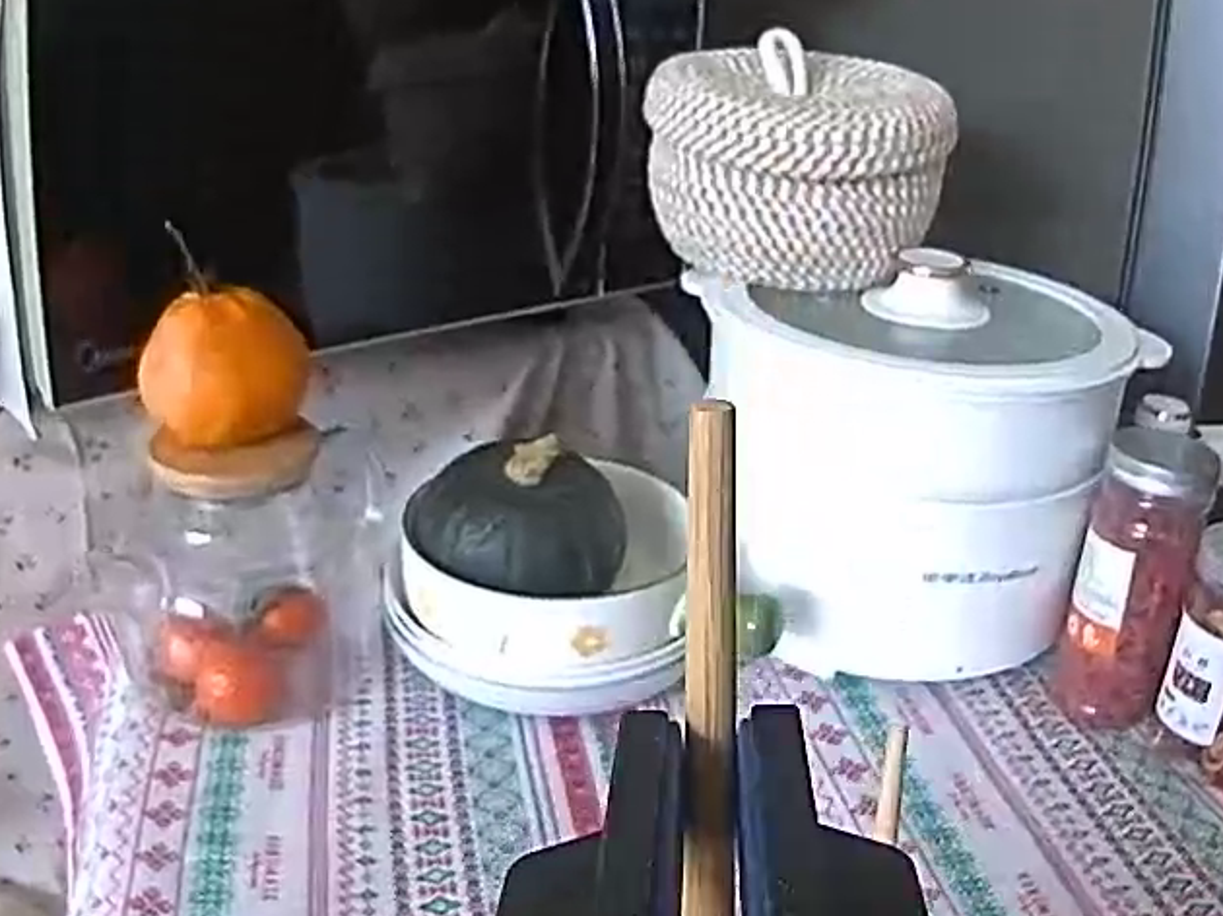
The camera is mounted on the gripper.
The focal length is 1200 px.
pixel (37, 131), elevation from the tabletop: 0.273 meters
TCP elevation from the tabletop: 0.263 meters
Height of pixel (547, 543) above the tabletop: 0.090 meters
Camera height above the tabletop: 0.343 meters
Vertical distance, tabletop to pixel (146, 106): 0.279 meters
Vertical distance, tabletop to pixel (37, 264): 0.205 meters
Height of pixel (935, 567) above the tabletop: 0.082 meters
